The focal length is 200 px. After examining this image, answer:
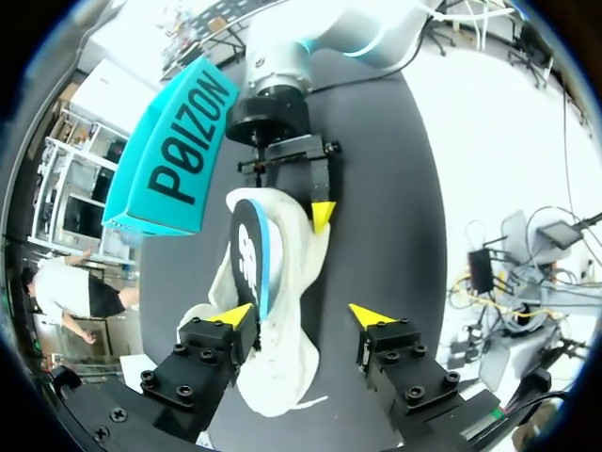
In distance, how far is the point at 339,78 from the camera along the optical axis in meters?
0.296

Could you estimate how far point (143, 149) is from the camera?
416 millimetres

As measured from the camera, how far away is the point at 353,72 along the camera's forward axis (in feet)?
0.946

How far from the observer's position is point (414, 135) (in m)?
0.225

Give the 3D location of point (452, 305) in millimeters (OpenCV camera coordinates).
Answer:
(654, 322, 632)

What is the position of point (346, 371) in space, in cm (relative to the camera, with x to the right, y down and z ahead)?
(5.6, 17.5, 19.9)

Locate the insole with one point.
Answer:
(249, 254)

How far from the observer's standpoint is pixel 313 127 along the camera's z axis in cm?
29.1

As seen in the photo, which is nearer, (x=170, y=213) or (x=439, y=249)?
(x=439, y=249)

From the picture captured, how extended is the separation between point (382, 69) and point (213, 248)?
46.6 centimetres

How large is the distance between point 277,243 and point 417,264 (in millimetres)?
158

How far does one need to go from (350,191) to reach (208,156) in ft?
0.963

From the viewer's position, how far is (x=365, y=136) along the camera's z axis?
0.254 metres

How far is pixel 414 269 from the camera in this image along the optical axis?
0.651 feet

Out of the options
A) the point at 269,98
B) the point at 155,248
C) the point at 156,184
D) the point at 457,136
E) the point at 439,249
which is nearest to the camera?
the point at 269,98

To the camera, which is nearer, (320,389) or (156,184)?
(320,389)

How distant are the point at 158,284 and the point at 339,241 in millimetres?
441

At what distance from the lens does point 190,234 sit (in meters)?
0.347
